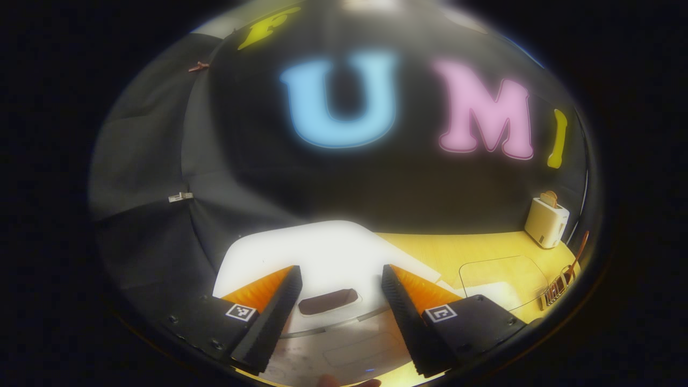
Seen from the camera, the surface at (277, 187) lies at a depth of 57.1 centimeters.
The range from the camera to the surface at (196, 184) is 49.7 centimeters.
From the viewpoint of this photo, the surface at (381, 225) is 55.5 centimeters away.
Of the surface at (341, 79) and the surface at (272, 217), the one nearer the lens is the surface at (341, 79).
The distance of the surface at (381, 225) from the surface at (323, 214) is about 19.9 centimeters.
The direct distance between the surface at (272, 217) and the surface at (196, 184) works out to 36.3 centimeters.
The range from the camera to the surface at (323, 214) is 58.4 centimeters.
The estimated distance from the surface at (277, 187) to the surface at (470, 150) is 62.4 centimeters.
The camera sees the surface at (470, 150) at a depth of 35.6 centimeters.
